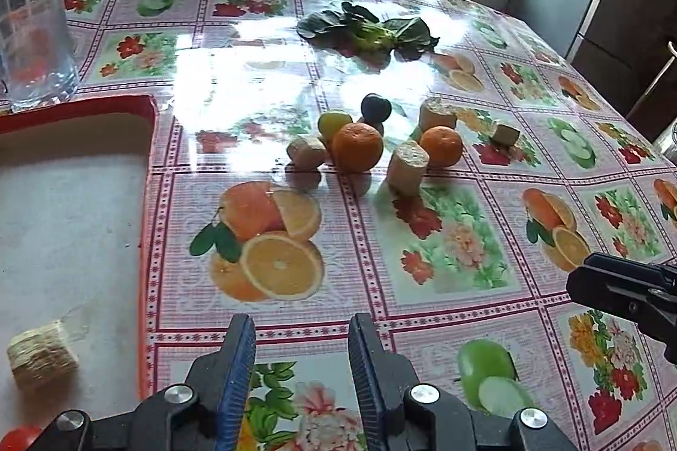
Prompt: If a photographer sorted just the red tomato at pixel (17, 439) and the beige cut chunk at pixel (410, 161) into near and far layers, would the red tomato at pixel (17, 439) go in the foreground or the background?
Response: the foreground

Prompt: Suppose a leash fixed at the camera lets a toy go as far as the red tomato at pixel (17, 439) at most. Could the toy get to the beige cut chunk?
Response: no

Prompt: Dragging the mouse pointer from the beige cut chunk to the red tomato at pixel (17, 439) in this image, which way would it move, right or left?
Response: left

Prompt: Seen from the camera, which direction should I sweep my arm to get from the beige cut chunk over to the red tomato at pixel (17, 439): right or left?
Response: left

